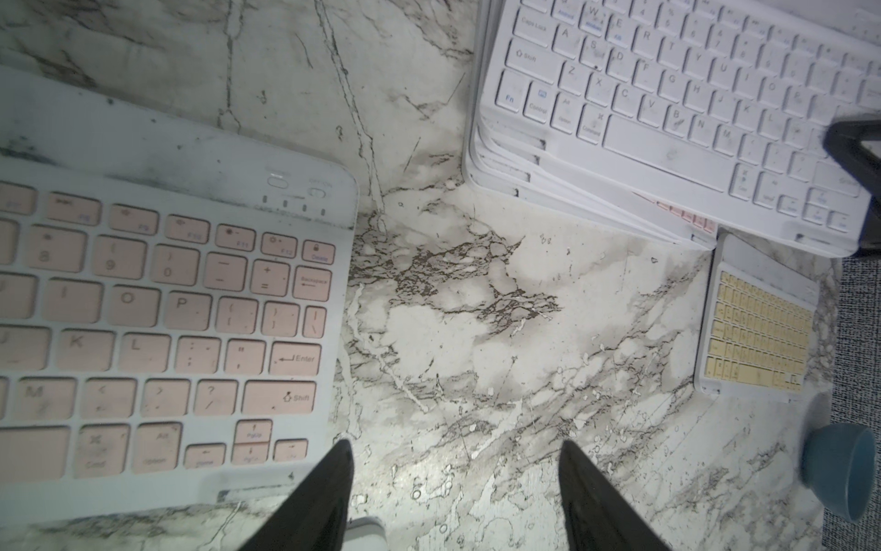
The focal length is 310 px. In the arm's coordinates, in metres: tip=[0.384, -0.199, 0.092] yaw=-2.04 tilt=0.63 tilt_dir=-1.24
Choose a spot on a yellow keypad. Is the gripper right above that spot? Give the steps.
Yellow keypad: at (760, 329)
Going straight down, the gripper lands at: (381, 375)
Error right in the image: about 0.432 m
Error up in the image: about -0.013 m (measured parallel to the ground, though from here the point appears above the landing spot)
Image right, in the arm's axes = (cos(yaw), sin(yaw)) = (cos(-2.04), sin(-2.04)) = (-0.452, -0.892)
Image up, in the arm's axes = (-sin(yaw), cos(yaw)) = (0.892, -0.452)
Move = error right * image right + error up * image up = 0.432 * (-0.452, -0.892) + (-0.013) * (0.892, -0.452) = (-0.207, -0.379) m
New position = tip + move = (0.384, -0.199) + (-0.207, -0.379) = (0.177, -0.578) m
Distance to move = sqrt((-0.207)^2 + (-0.379)^2) = 0.432 m
Lined up (within 0.02 m)? 0.432 >= 0.02, so no
